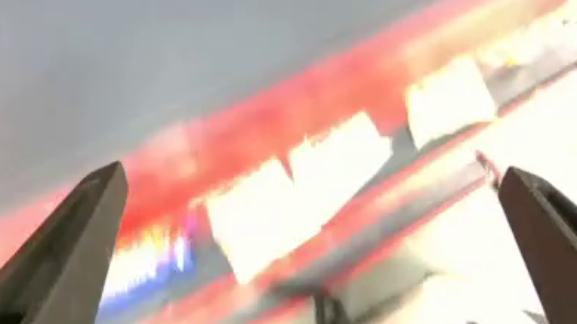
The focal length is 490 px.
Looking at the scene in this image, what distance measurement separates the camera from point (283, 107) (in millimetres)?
225

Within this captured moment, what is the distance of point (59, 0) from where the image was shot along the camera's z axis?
9.50 inches

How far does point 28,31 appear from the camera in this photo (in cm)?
23.3

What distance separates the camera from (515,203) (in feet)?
0.395

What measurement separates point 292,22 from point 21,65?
128mm

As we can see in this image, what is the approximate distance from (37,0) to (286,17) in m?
0.121

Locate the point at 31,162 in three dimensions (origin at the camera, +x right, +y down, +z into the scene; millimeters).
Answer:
(-109, 0, 205)

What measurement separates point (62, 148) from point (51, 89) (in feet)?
0.103

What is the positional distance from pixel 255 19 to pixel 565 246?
0.599ft

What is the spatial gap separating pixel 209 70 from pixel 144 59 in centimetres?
3.1

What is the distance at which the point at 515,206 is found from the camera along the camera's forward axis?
12.0 centimetres

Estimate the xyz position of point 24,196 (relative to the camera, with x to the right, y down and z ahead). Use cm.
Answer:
(-11.0, 1.4, 19.9)

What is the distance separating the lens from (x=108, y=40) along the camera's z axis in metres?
0.233

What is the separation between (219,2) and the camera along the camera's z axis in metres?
0.246

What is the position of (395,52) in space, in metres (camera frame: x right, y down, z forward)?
(0.052, -0.053, 0.244)

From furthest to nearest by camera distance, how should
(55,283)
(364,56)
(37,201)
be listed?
1. (364,56)
2. (37,201)
3. (55,283)

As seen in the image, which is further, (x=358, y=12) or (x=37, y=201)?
(x=358, y=12)

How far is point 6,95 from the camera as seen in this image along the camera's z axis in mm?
218

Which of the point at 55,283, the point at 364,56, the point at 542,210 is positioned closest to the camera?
the point at 55,283

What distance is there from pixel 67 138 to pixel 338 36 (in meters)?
0.133

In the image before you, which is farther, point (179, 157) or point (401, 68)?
point (401, 68)

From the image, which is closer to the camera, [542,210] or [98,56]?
[542,210]

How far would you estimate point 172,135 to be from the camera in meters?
0.214
